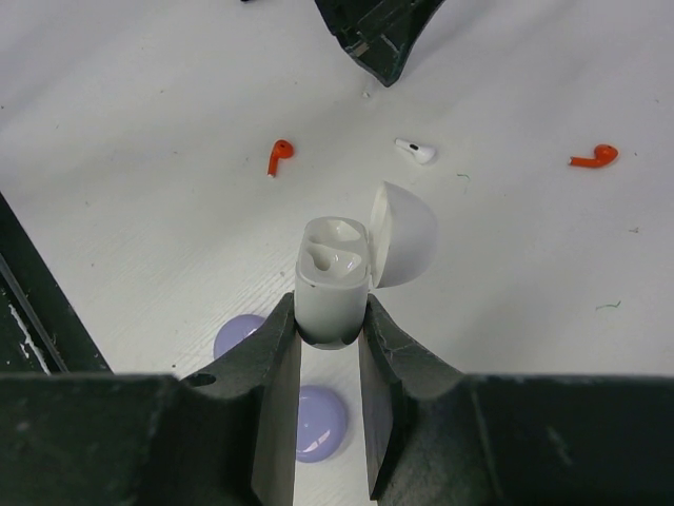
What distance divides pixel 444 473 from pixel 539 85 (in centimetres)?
35.5

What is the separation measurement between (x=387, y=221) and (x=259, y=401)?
0.219 feet

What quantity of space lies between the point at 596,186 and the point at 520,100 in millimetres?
89

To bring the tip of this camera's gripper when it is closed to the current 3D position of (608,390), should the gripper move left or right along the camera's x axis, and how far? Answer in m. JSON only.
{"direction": "right", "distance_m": 0.024}

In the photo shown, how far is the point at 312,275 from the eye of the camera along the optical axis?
10.7 centimetres

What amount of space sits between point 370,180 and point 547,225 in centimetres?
13.6

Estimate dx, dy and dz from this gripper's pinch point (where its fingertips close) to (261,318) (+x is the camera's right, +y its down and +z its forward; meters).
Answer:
(-0.054, 0.031, 0.156)

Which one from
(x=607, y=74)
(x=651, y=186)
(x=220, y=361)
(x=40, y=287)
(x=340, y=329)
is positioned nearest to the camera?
(x=220, y=361)

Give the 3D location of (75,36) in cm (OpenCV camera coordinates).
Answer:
(-26.7, -22.2, 41.5)

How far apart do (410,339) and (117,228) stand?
329 millimetres

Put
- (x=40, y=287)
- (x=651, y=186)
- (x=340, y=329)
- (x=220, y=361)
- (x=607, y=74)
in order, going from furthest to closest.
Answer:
(x=40, y=287), (x=607, y=74), (x=651, y=186), (x=340, y=329), (x=220, y=361)

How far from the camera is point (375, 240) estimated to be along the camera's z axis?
0.394 ft

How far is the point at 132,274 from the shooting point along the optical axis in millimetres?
339

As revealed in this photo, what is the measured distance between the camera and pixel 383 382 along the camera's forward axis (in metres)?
0.082

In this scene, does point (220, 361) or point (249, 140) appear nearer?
point (220, 361)

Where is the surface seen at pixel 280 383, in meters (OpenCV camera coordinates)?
(-0.011, 0.026, 0.083)

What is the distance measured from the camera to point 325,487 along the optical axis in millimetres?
278

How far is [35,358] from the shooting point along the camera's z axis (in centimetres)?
33.1

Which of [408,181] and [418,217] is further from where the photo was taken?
[408,181]

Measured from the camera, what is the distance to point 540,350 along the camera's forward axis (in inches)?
11.02

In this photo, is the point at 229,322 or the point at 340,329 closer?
the point at 340,329

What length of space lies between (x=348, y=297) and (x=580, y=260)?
9.93 inches

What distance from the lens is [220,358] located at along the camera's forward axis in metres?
0.088

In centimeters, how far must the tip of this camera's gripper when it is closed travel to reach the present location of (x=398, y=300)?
16.1

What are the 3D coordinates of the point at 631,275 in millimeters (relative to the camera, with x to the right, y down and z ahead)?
(205, 15, 284)

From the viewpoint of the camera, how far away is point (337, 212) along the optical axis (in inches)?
12.84

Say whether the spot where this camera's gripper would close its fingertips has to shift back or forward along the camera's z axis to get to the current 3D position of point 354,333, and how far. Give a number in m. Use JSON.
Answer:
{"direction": "back", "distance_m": 0.031}
